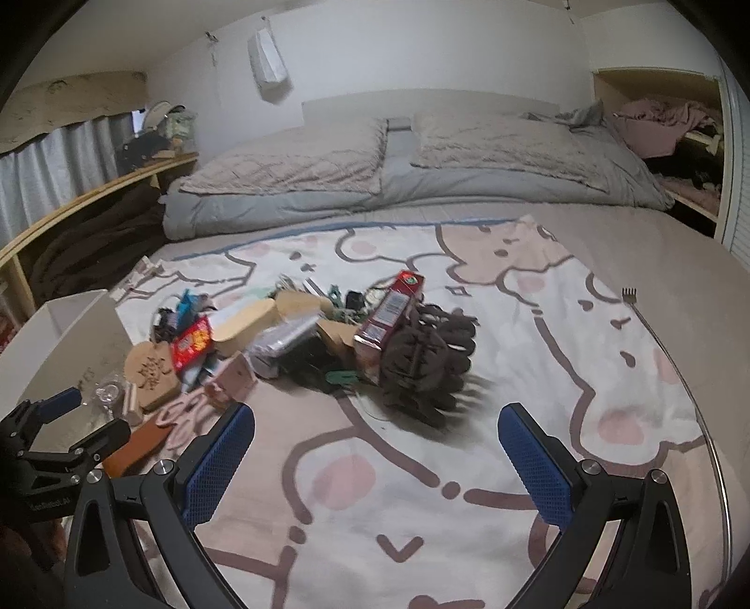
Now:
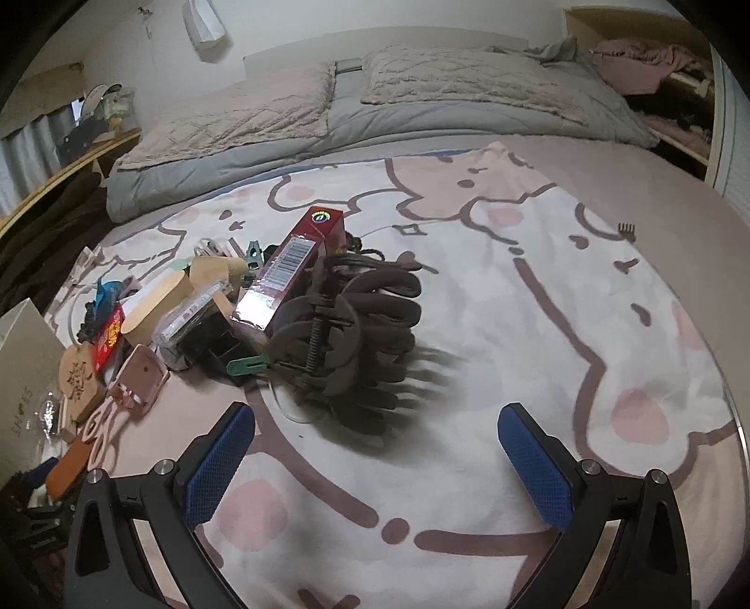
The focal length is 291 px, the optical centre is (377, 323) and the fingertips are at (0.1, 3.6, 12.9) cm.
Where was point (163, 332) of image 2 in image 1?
[270, 346]
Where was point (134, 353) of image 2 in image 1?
[233, 359]
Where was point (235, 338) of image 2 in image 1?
[332, 356]
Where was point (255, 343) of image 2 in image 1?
[361, 359]
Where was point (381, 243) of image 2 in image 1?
[437, 300]
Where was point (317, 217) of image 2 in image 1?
[408, 279]
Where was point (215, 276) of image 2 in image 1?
[306, 308]
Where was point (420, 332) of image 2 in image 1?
[473, 361]
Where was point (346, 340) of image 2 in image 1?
[437, 358]
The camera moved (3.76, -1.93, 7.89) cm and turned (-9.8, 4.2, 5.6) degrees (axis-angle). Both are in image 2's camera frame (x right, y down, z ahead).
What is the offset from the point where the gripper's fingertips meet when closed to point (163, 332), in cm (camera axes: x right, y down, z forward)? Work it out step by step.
Match in image 1: (270, 346)
Lens distortion: too large to triangulate
Depth ≈ 16.8 cm
Right of the camera ≈ -15.4 cm
Down from the camera ≈ 0.7 cm
Offset = (right, down, depth) - fingertips = (-15.4, 0.7, 16.8) - (0.1, 3.6, 12.9) = (-15.5, -2.9, 3.9) cm
Is that point where the fingertips would close? no
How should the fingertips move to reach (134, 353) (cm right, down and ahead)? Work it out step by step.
Match in image 1: (233, 359)
Lens distortion: too large to triangulate
Depth ≈ 17.6 cm
Right of the camera ≈ -20.0 cm
Down from the camera ≈ 2.5 cm
Offset = (right, down, depth) - fingertips = (-20.0, 2.5, 17.6) - (0.1, 3.6, 12.9) = (-20.1, -1.1, 4.7) cm
Is that point where the fingertips would close? no
